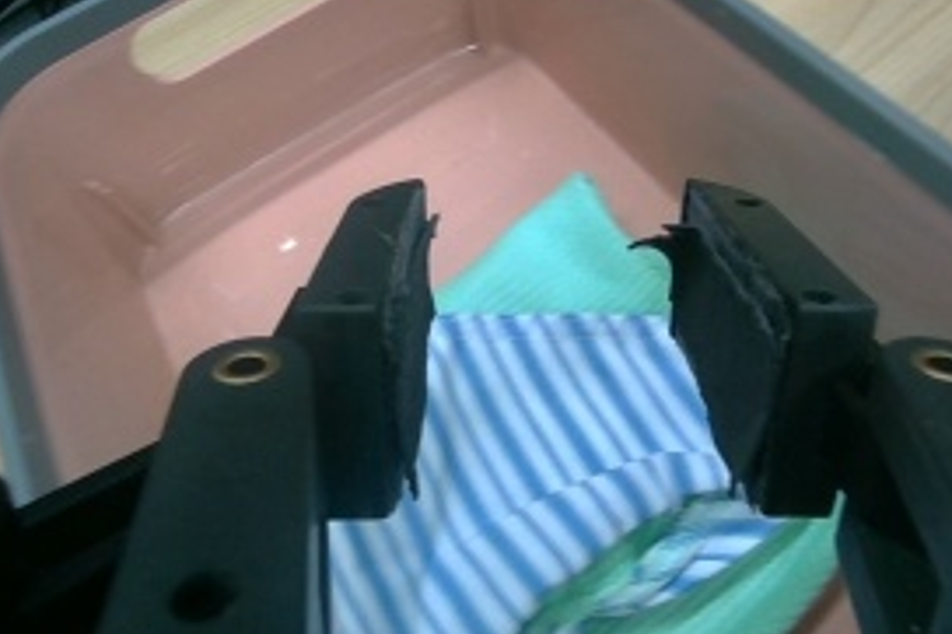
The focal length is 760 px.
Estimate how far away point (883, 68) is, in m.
0.280
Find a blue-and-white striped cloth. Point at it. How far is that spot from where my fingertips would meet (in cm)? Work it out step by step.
Where the fingertips would meet: pixel (568, 269), depth ≈ 11.2 cm
Blue-and-white striped cloth: pixel (565, 453), depth ≈ 19.7 cm
Forward = object depth − fingertip depth = 19.7 − 11.2 = 8.5 cm
Right of the fingertips ≈ 0.7 cm
Down from the fingertips ≈ 4.9 cm
Distance = √(forward² + right² + down²) = √(8.5² + 0.7² + 4.9²) = 9.8 cm
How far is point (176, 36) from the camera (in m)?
0.271
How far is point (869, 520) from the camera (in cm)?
7.4
